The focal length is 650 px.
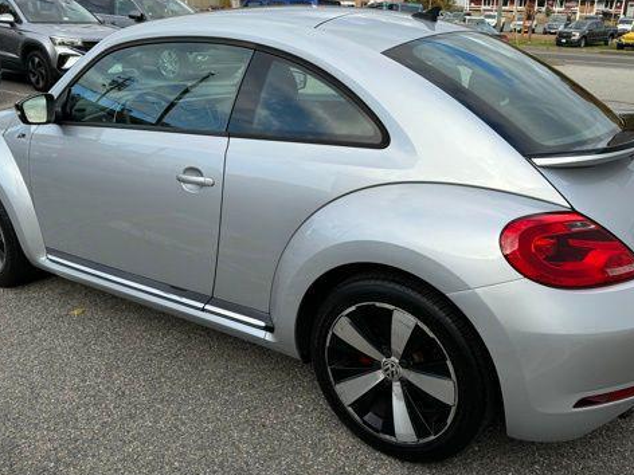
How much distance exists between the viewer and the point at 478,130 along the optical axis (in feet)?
7.17

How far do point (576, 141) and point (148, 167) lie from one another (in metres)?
1.76

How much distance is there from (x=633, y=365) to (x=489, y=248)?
0.58 metres

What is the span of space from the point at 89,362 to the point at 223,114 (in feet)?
4.54

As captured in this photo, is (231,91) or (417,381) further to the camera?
(231,91)

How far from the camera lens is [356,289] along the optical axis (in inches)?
89.6

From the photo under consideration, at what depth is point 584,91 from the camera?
2941 mm

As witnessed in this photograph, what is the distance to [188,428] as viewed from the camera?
2.65 m

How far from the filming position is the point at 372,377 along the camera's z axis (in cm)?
240

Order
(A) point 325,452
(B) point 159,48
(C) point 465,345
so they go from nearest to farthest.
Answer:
1. (C) point 465,345
2. (A) point 325,452
3. (B) point 159,48

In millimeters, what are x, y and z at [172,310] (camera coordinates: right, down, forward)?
(-652, 331, 2956)

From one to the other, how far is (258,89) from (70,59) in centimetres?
948

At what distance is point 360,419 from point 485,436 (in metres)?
0.51

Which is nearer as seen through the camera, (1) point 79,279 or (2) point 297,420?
(2) point 297,420

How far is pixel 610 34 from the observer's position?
132 feet

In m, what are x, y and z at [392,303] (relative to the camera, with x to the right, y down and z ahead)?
(0.26, 0.23, 2.21)

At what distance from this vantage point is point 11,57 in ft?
38.8

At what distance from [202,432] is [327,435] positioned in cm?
50

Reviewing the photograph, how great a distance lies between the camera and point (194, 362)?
313 centimetres

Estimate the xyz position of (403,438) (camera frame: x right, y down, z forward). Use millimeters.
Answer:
(318, 735, 2372)

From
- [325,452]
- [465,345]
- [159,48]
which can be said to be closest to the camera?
[465,345]

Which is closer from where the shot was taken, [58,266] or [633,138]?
[633,138]

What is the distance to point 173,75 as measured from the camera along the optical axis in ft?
9.77
